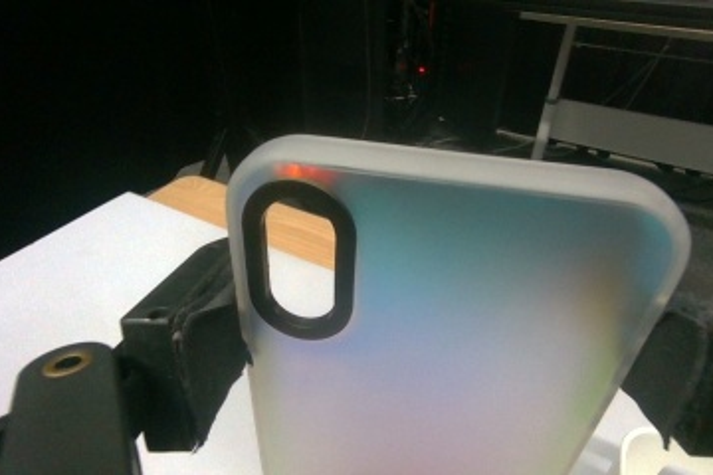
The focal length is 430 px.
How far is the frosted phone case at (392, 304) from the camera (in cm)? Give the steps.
Physical size ≈ 6.9 cm
Edges: (238, 304), (664, 304)
Size in the image = 664 - 238 = 426 px
Depth = focal length · physical size / size in the image = 430 · 6.9 / 426 = 7.0 cm
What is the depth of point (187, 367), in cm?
6.6
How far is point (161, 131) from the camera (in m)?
1.33
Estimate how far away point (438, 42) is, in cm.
190.2
